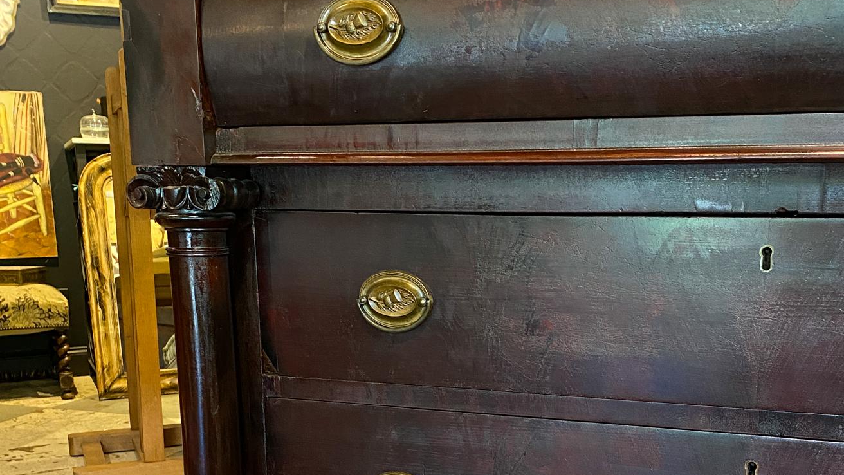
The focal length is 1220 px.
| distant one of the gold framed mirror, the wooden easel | the gold framed mirror |
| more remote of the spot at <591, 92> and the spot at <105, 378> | the spot at <105, 378> |
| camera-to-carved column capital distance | 1.2 m |
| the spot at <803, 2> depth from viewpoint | 1.1 m |
